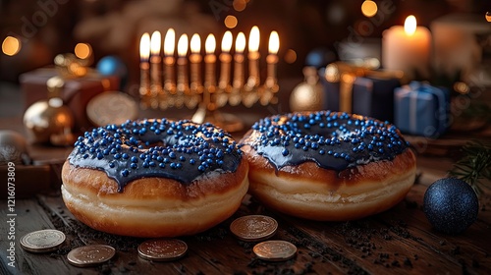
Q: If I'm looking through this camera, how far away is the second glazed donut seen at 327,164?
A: 56.2 cm.
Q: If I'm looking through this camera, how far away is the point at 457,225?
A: 55.4 cm.
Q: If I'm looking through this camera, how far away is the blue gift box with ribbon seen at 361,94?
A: 70.8 cm.
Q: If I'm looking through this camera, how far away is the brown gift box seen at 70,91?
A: 71.9 cm.
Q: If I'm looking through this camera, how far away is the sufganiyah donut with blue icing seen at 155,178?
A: 54.0 cm.
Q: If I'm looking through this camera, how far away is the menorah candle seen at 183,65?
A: 74.8 cm.
